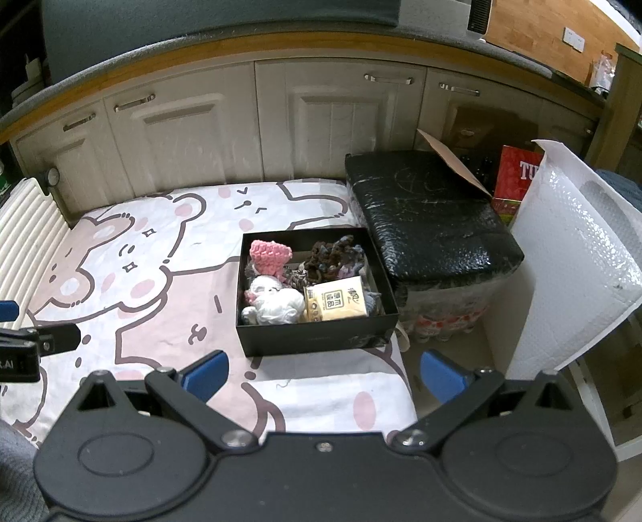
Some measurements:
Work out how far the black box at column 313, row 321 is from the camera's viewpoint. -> 0.342 m
